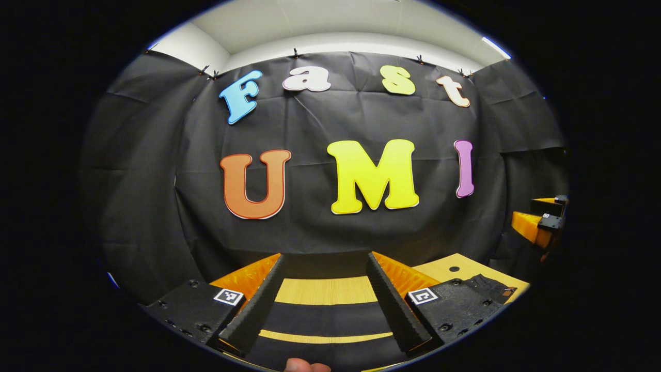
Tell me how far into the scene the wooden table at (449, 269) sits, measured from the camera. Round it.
The camera is 46 centimeters from the wooden table at (449, 269).
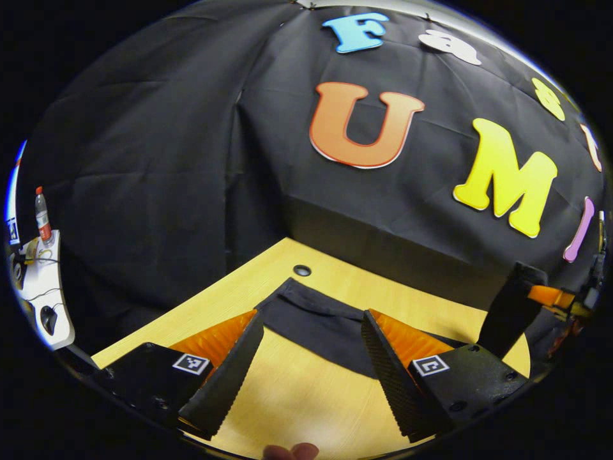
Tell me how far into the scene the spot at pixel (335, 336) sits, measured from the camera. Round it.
The camera is 35 centimeters from the spot at pixel (335, 336).
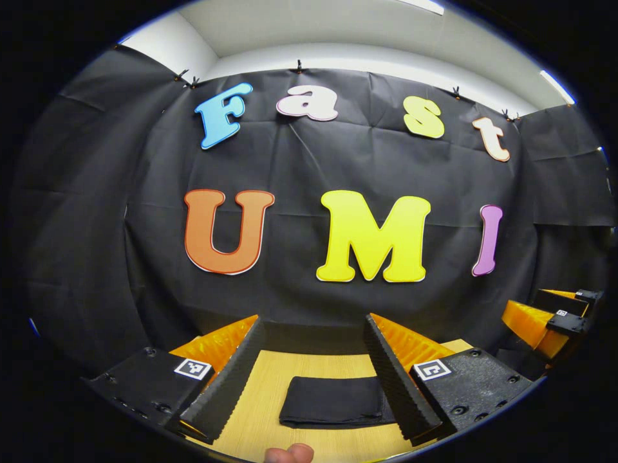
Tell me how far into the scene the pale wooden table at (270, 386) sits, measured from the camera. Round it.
The camera is 44 centimeters from the pale wooden table at (270, 386).
